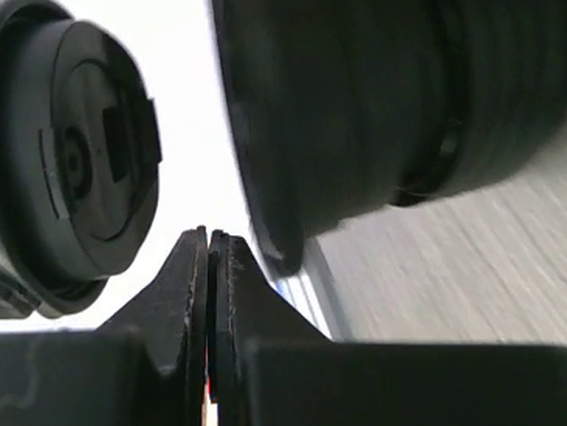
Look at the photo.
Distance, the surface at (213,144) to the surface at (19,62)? ~14.3in
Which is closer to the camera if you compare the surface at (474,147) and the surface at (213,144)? The surface at (474,147)
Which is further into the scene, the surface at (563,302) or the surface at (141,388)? The surface at (563,302)
